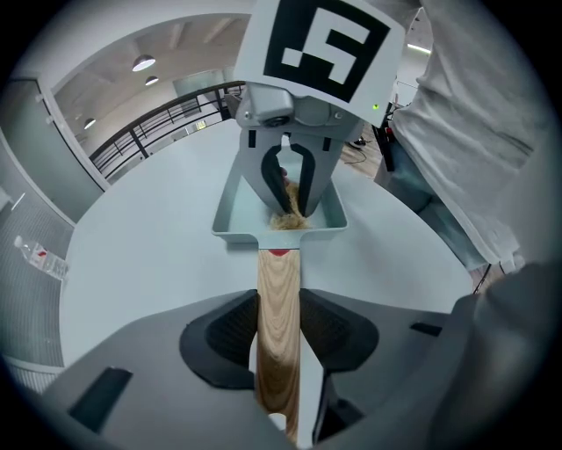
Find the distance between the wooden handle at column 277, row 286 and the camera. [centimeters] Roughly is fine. about 10 cm
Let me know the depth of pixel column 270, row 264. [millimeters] about 113 mm
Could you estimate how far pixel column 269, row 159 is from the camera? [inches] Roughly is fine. about 5 in
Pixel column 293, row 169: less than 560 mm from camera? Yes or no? yes
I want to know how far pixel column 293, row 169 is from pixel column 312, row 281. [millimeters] about 216 mm
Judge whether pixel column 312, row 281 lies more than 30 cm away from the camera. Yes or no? no
